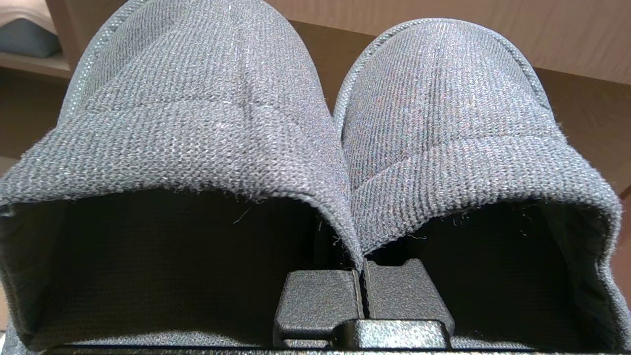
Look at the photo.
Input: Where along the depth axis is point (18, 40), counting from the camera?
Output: around 62.8 centimeters
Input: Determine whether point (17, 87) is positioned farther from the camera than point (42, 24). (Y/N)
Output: Y
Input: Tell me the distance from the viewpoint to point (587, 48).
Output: around 51.0 centimeters
